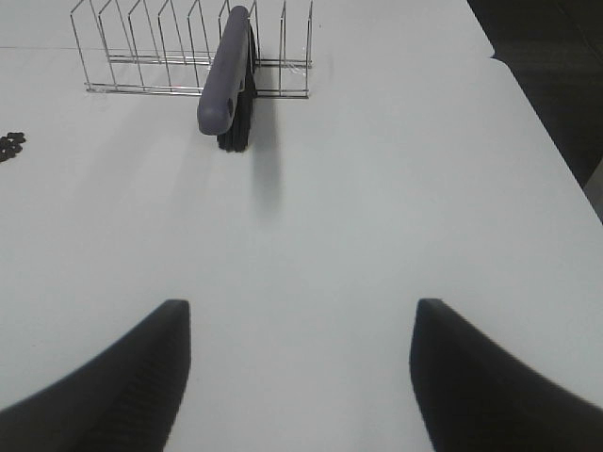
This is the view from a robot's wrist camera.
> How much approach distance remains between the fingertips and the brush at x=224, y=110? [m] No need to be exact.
0.29 m
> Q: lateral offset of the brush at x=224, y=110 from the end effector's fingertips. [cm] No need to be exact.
Left: 6 cm
